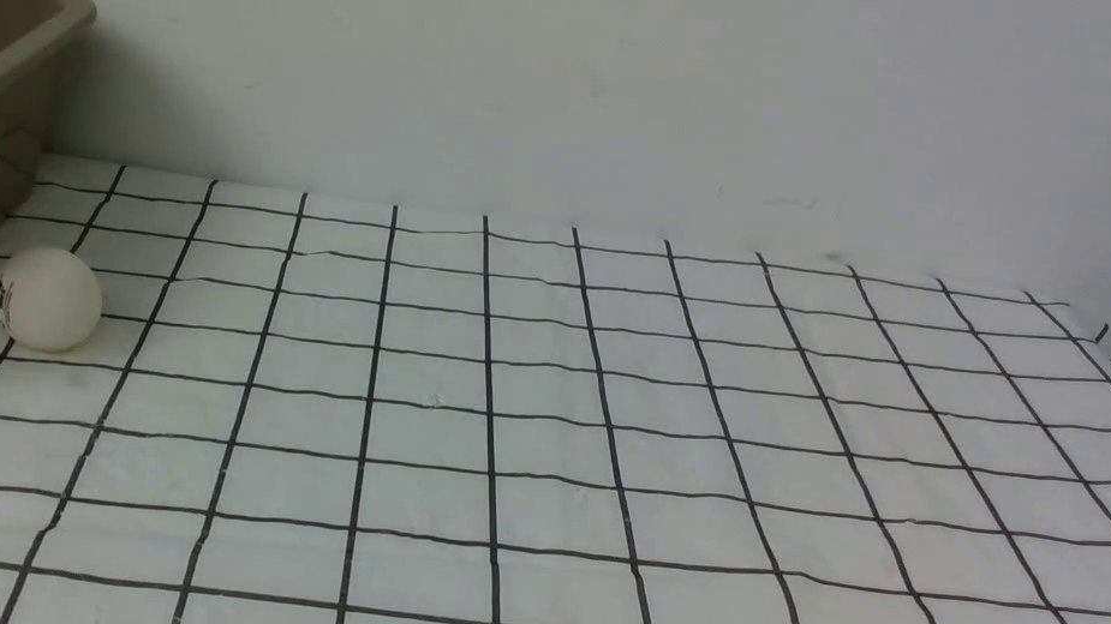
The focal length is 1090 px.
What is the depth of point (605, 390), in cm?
45.0
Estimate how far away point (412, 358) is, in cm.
45.6
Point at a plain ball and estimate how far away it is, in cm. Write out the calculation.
Position in the image: (45, 289)
Edge pixels: (39, 349), (56, 248)
Size in pixels = √((56 - 39)² + (349 - 248)²) = 102 px
Physical size ≈ 3.9 cm
Depth = focal length · physical size / size in pixels = 1090 · 3.9 / 102 = 41.7 cm
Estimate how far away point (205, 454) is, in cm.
38.7
